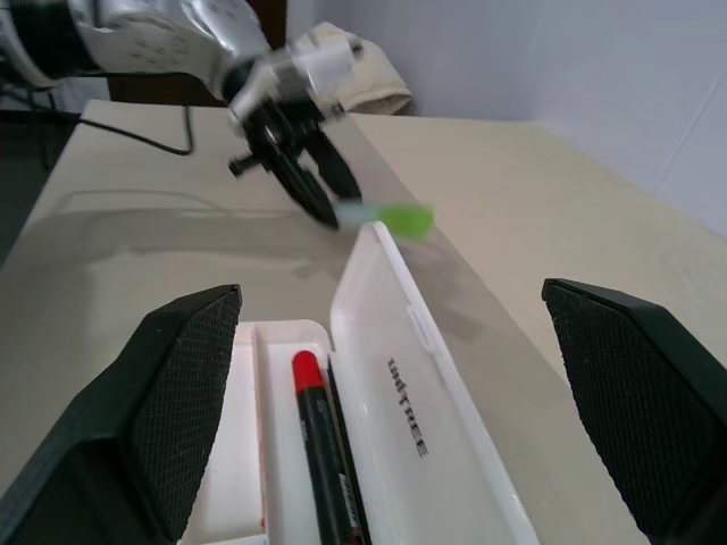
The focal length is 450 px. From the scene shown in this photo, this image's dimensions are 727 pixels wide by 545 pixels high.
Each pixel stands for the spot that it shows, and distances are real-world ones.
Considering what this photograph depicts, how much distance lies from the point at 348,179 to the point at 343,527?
9.21 inches

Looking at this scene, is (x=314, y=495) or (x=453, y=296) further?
(x=453, y=296)

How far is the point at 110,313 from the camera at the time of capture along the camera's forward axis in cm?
30.9

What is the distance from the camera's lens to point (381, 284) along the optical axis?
23.7cm

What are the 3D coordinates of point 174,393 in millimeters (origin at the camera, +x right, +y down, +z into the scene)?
(-27, 18, 67)

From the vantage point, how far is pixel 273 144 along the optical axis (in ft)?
1.04

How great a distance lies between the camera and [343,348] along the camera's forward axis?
28.0 centimetres

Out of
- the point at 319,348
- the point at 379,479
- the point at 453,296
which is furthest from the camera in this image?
the point at 453,296

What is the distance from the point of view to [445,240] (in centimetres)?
45.0

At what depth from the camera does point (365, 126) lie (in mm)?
675

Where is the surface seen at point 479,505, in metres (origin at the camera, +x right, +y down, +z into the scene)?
(0.041, 0.078, 0.147)

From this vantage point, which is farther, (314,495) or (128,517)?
(314,495)

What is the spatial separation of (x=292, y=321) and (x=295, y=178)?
100 mm

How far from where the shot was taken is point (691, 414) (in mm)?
60

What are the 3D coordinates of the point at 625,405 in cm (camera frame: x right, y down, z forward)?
(4.4, 2.2, 7.3)

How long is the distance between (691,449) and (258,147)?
1.013 feet

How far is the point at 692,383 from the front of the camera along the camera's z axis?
0.06 metres

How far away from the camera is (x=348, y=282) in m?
0.28

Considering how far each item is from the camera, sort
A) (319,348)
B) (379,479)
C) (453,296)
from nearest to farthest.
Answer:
(379,479)
(319,348)
(453,296)

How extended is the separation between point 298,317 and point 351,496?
0.14 metres

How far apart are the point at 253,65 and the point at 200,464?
30.0 cm

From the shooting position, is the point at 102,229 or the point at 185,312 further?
the point at 102,229

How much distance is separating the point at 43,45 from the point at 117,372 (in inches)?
12.85
